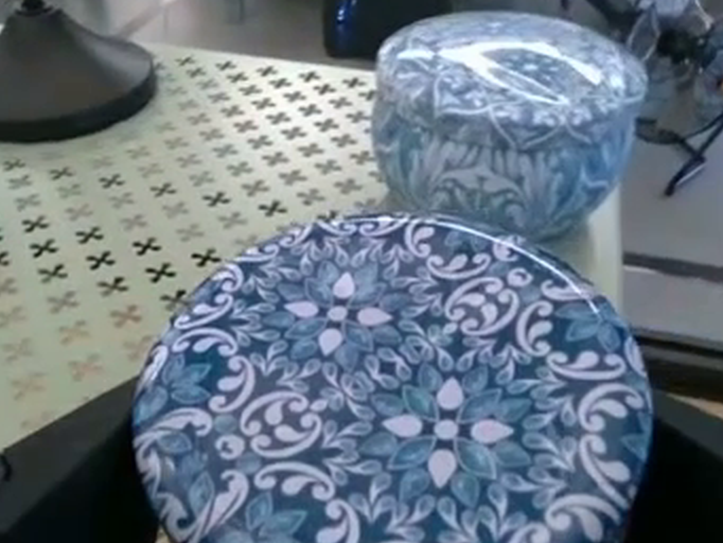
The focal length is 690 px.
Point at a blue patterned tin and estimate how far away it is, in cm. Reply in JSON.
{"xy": [389, 414], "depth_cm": 7.9}
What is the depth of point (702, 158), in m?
2.046
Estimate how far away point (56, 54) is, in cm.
21.2
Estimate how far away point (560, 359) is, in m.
0.082
